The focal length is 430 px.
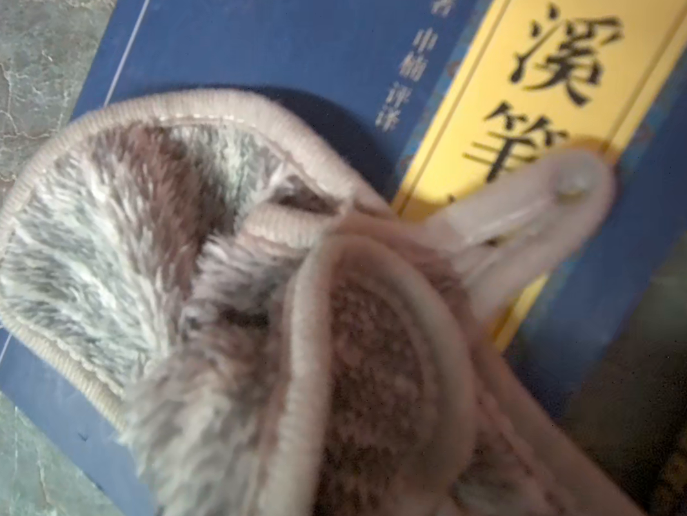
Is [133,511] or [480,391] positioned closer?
[480,391]

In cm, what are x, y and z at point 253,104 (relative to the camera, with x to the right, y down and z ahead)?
(-2.2, -3.5, 10.0)

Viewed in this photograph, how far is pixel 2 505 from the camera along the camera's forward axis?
0.429 feet

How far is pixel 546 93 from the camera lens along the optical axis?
3.63 inches

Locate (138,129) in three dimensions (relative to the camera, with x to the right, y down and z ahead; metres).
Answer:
(-0.052, -0.030, 0.099)

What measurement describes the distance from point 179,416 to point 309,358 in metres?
0.02

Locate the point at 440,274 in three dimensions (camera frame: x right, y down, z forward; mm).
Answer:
(17, 2, 91)

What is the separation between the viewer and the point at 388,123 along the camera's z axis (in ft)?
0.32

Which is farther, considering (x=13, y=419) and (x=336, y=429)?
(x=13, y=419)

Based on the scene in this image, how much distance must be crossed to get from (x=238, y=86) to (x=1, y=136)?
93 mm

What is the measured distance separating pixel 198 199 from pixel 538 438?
79mm

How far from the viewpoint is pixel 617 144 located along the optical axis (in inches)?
3.59

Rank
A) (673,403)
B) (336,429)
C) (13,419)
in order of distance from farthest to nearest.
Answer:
1. (13,419)
2. (673,403)
3. (336,429)

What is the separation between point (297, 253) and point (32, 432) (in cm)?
11.3

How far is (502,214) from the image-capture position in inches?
3.54

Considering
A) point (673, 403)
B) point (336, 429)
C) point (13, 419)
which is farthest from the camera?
point (13, 419)

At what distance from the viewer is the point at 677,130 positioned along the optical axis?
0.294 ft

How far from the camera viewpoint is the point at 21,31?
0.12 m

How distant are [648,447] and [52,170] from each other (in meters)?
0.14

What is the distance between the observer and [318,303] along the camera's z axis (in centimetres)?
7.5

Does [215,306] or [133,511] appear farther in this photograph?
[133,511]

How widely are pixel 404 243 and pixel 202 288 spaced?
4.1 cm

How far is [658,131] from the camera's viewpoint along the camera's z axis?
0.296ft
